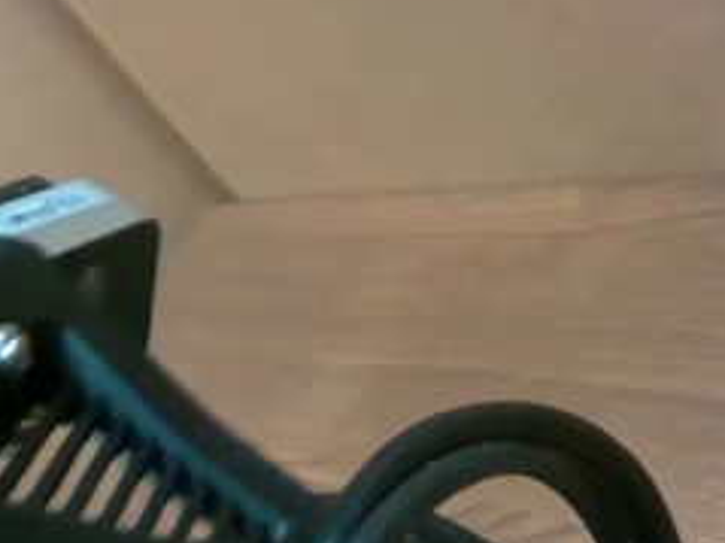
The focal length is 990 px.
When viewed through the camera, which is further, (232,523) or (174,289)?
(174,289)

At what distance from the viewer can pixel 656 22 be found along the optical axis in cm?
57.4

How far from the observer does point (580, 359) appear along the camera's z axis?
0.61m

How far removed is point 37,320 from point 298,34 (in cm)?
64.2

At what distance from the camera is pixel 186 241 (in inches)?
41.68

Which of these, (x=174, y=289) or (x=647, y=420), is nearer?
(x=647, y=420)

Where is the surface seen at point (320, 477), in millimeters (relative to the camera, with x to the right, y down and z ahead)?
(-30, 143, 673)

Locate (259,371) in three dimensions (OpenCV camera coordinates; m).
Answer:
(-0.086, 0.083, 0.806)

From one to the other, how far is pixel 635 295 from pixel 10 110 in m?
0.62

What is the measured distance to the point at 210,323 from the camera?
906 millimetres

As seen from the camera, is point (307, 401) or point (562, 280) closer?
point (562, 280)

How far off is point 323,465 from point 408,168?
27.0 centimetres

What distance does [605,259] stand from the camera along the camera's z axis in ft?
2.14

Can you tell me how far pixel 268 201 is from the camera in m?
1.00

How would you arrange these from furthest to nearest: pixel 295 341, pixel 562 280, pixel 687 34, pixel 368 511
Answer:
pixel 295 341
pixel 562 280
pixel 687 34
pixel 368 511

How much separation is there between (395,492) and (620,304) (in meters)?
0.54

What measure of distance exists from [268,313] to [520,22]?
0.35 meters

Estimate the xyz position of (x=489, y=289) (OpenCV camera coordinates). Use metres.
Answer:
(0.089, 0.014, 0.702)

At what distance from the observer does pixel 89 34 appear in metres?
0.98

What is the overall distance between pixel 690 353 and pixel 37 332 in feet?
1.58

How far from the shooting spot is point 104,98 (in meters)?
1.00

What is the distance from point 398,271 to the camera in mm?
783

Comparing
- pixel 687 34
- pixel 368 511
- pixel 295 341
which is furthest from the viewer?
pixel 295 341
